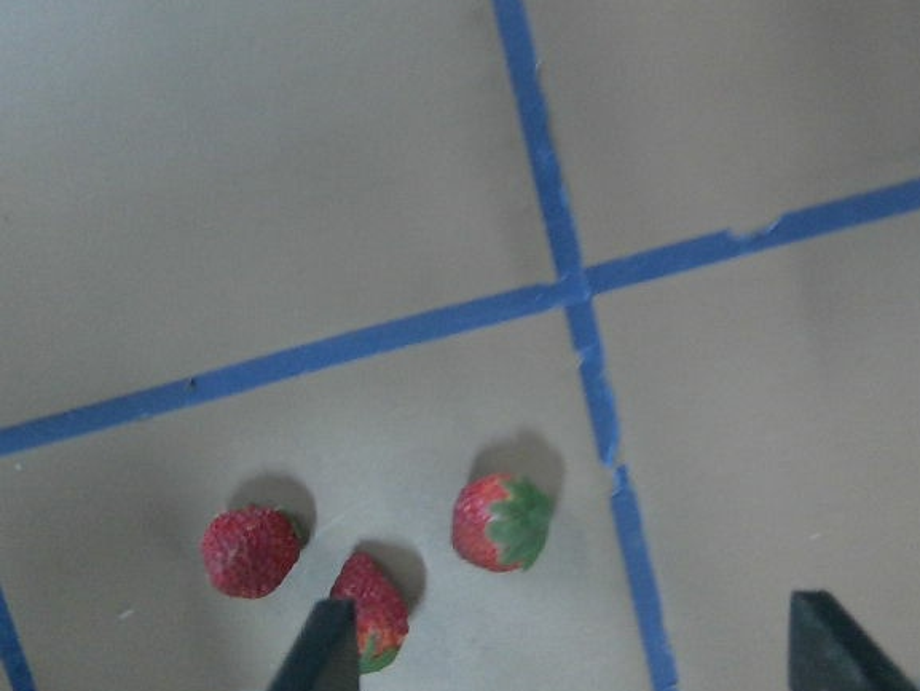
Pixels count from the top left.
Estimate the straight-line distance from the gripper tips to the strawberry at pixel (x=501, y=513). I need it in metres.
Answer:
0.074 meters
